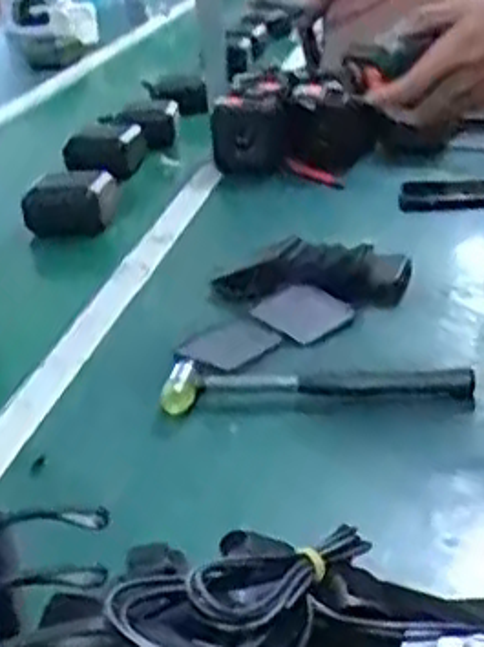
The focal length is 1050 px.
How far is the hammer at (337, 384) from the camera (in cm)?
80.0
